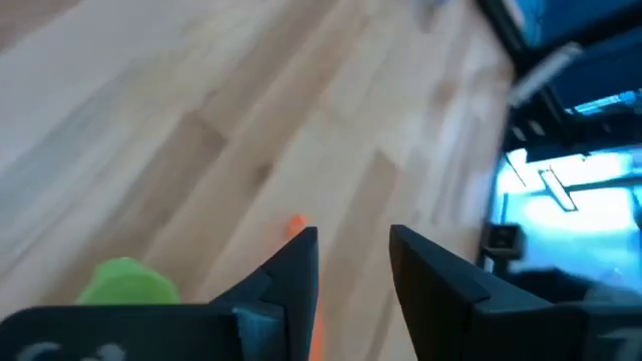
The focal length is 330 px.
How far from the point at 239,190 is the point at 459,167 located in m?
0.413

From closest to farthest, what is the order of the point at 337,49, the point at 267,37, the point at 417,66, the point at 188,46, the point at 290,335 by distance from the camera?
the point at 290,335 < the point at 188,46 < the point at 267,37 < the point at 337,49 < the point at 417,66

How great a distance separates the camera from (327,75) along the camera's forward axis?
0.373 m

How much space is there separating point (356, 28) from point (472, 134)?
12.53 inches

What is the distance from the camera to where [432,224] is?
1.533ft

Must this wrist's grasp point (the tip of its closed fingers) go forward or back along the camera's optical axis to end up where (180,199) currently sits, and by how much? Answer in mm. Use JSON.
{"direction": "forward", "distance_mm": 133}

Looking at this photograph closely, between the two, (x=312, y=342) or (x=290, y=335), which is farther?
(x=312, y=342)

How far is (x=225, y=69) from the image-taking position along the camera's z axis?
0.287 m

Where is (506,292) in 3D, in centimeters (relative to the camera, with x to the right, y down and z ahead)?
(3.5, 2.1, 6.2)

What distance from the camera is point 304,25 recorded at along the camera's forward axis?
362 mm

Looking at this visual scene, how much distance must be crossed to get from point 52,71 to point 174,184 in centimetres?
10.1

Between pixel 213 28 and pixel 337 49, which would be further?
pixel 337 49

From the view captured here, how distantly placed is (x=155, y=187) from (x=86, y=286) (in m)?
0.074

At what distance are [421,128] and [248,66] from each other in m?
0.289

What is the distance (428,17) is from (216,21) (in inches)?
16.69

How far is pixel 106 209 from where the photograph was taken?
21.0cm

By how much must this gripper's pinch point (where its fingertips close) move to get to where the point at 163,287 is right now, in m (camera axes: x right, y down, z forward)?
(-0.119, 0.051, 0.110)

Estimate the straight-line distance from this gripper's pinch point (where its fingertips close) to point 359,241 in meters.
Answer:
0.257

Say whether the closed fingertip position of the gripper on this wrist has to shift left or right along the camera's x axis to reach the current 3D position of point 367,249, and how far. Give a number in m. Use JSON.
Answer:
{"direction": "right", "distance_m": 0.040}

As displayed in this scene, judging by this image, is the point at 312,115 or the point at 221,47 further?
the point at 312,115

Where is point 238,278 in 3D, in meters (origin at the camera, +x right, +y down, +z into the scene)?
(-0.069, 0.076, 0.261)

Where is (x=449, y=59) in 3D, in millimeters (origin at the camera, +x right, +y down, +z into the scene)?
(232, -229, 593)

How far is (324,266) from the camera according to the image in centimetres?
32.2

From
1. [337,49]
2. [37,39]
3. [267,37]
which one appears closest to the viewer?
[37,39]

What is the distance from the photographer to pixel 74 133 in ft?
0.676

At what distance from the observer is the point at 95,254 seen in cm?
20.2

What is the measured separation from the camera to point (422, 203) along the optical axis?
0.461m
